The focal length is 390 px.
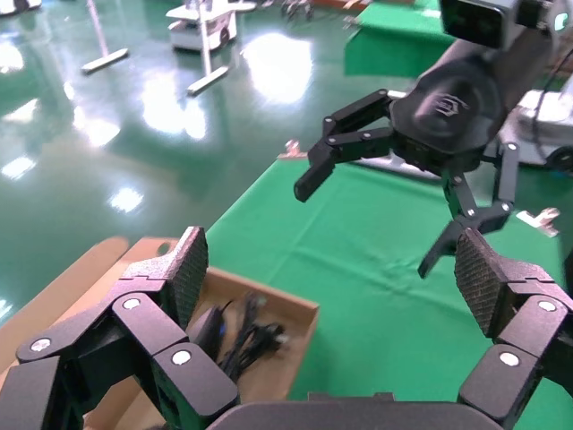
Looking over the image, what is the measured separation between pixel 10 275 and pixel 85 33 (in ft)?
9.544

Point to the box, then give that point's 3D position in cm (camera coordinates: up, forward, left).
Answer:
(285, 310), at (-13.2, 54.0, 0.1)

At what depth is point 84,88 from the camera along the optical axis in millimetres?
2765

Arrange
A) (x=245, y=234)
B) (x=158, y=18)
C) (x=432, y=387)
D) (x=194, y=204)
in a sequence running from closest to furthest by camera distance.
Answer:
1. (x=432, y=387)
2. (x=245, y=234)
3. (x=194, y=204)
4. (x=158, y=18)

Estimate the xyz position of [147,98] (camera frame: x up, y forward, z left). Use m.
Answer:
(0.776, 2.661, 0.927)

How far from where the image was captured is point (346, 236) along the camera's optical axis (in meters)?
0.677

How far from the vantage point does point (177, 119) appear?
2.460 metres

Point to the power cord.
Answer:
(251, 339)

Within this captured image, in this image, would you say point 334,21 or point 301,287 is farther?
point 334,21

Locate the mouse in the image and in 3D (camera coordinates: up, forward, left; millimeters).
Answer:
[209, 326], at (-139, 490, 95)

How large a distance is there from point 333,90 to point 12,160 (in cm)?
201.4

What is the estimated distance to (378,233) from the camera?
0.686m

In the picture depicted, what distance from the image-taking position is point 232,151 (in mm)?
2200

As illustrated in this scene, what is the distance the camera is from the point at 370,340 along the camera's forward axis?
0.530 m

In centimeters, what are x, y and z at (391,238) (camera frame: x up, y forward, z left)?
(-4.2, 67.6, -18.5)

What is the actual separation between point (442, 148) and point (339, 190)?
516 millimetres

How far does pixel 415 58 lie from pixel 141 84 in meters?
2.048

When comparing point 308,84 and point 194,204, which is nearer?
point 194,204

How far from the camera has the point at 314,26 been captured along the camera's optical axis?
12.966ft

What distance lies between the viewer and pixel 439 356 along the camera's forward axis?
1.677 ft
